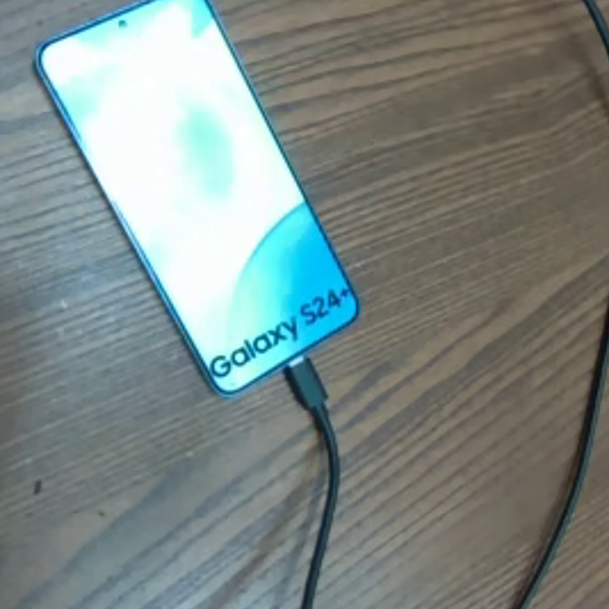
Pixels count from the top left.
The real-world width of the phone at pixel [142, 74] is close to 7.2 cm.
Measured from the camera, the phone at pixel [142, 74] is 29.4 cm away.
